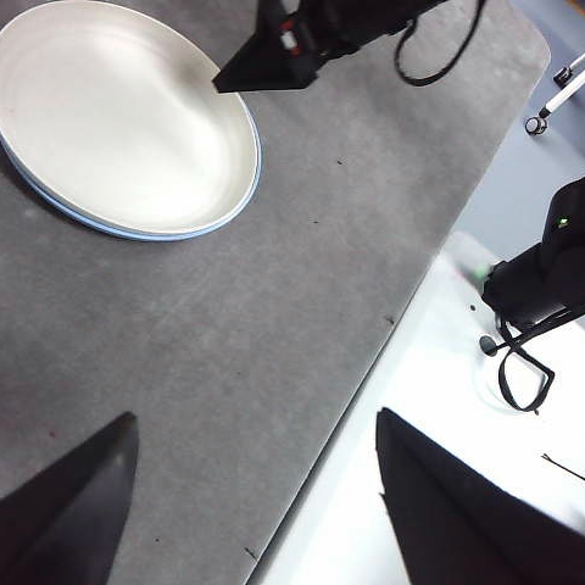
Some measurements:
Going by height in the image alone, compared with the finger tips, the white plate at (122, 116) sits higher.
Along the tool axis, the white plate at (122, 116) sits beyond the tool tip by 35 cm.
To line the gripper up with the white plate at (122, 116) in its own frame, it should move 11 cm left and 5 cm up.
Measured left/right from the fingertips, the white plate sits 11 cm left.
